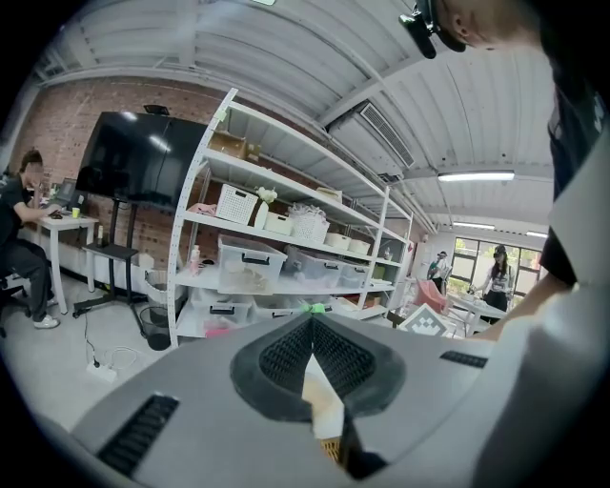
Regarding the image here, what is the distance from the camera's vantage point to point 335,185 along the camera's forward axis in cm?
189.1

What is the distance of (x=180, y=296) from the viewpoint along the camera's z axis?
1.00m

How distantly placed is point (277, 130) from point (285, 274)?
140.1cm

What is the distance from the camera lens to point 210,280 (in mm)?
867

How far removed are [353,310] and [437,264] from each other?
12.321 feet

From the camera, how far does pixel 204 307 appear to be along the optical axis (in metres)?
0.80

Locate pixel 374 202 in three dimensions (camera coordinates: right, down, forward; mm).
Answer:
(1059, -666, 2131)

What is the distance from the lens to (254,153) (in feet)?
3.27

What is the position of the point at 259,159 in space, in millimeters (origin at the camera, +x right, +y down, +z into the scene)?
(-547, -966, 1459)

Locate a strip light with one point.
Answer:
(476, 176)

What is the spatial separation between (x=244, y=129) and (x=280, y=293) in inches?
57.62

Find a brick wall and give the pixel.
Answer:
[67,125]

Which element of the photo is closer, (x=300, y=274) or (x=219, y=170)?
(x=219, y=170)

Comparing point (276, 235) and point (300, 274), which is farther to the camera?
point (300, 274)

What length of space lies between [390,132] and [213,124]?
1.98m

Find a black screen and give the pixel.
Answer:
[134, 157]

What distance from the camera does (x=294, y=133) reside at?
98.1 centimetres

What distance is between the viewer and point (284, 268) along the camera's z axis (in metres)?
1.70

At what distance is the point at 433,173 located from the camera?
2.01 metres

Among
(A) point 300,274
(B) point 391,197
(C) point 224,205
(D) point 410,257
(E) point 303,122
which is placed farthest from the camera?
(B) point 391,197
